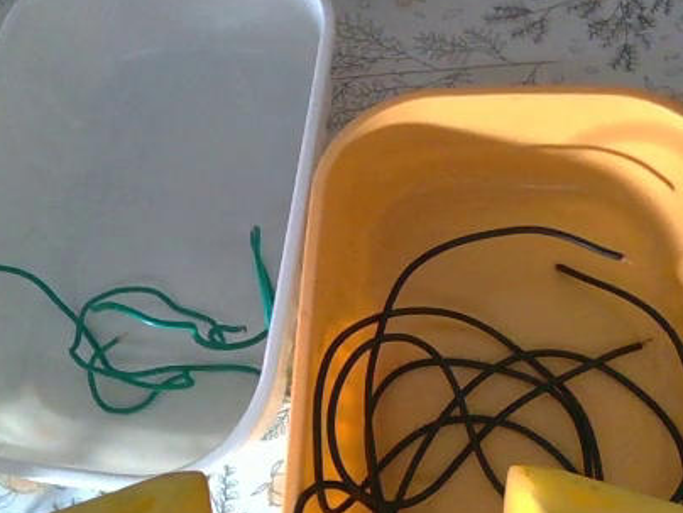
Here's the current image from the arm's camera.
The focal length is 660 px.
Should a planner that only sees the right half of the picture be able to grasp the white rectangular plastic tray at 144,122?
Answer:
No
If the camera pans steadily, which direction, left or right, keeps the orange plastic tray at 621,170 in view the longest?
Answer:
Right
